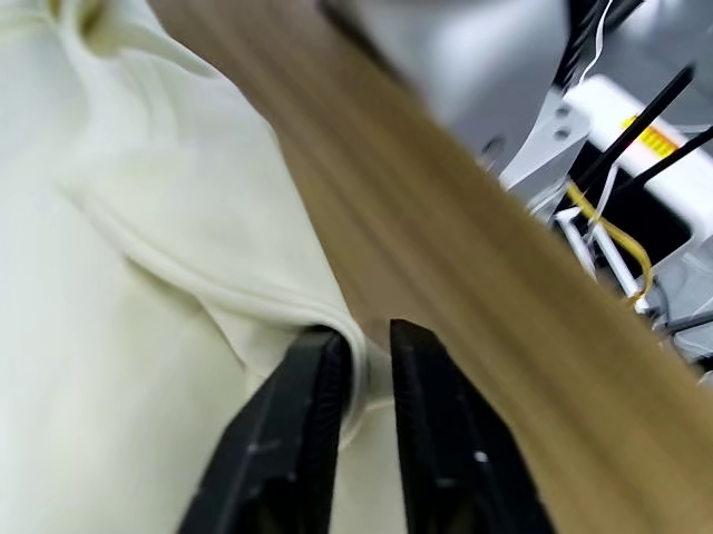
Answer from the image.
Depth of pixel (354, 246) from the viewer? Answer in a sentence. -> The distance from the camera to pixel (354, 246) is 10.9 centimetres.
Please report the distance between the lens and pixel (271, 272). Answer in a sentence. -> Seen from the camera, pixel (271, 272) lies at a depth of 10.0 centimetres.
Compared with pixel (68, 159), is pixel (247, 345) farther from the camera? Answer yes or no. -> no
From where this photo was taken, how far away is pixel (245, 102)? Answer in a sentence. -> Seen from the camera, pixel (245, 102) lies at a depth of 13.1 centimetres.
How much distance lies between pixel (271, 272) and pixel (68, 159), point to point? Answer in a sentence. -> The vector from pixel (271, 272) to pixel (68, 159) has a length of 9.9 centimetres.
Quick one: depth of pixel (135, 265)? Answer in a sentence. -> In this image, the depth of pixel (135, 265) is roughly 11.1 centimetres.
